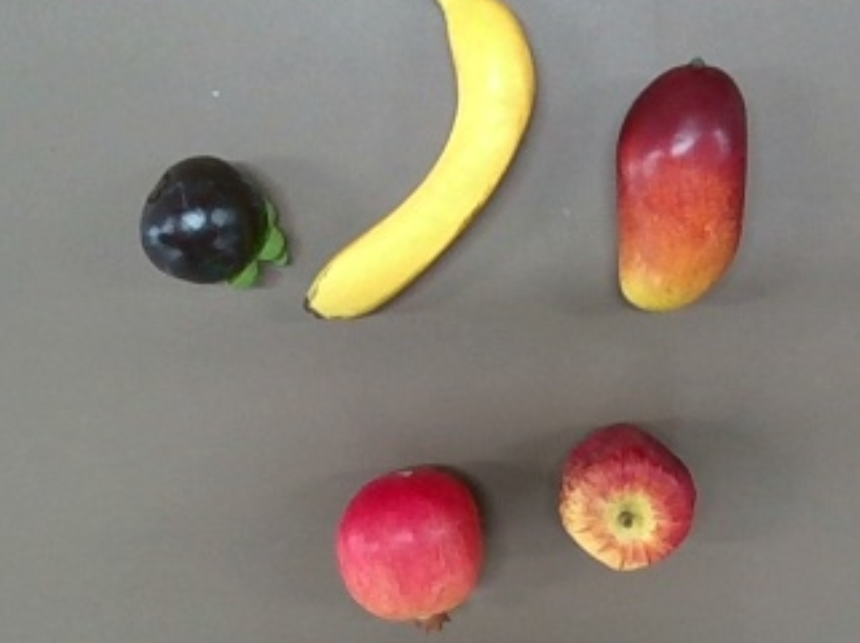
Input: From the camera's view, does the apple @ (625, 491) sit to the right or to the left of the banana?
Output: Right.
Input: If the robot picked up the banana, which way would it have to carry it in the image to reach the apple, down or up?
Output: Down.
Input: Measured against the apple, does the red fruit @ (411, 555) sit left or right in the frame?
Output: Left.
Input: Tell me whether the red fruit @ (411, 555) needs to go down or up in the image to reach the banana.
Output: Up.
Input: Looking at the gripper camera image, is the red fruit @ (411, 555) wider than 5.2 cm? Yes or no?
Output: Yes.
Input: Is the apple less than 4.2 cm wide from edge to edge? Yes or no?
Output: No.
